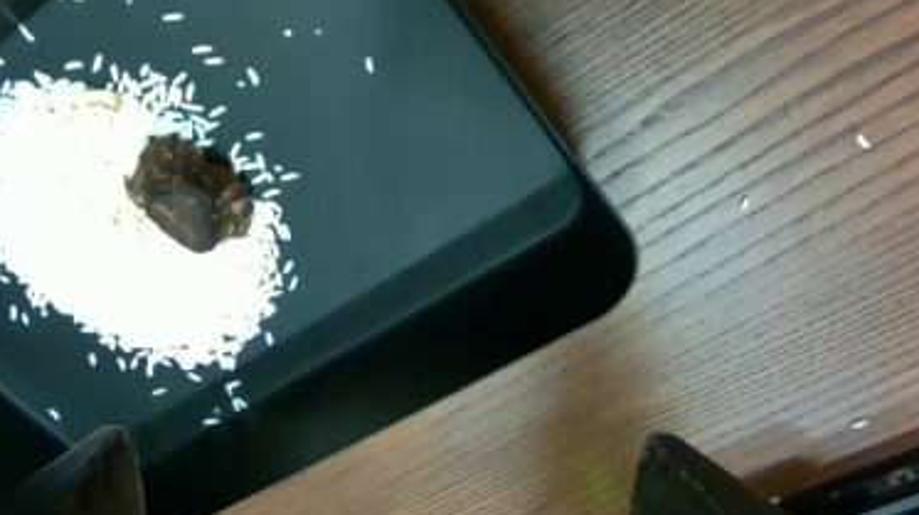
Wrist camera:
Measured sideways from the fingers, the position of the black tray @ [479, 262] is 3.4 centimeters right.
The remaining forward travel before the fingers are even with the black tray @ [479, 262] is 18.1 centimeters.
